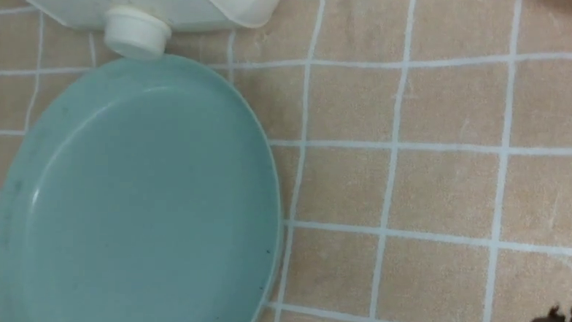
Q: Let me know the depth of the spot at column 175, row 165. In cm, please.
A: 35.1
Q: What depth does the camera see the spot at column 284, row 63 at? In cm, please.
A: 33.6
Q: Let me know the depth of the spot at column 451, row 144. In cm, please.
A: 28.4
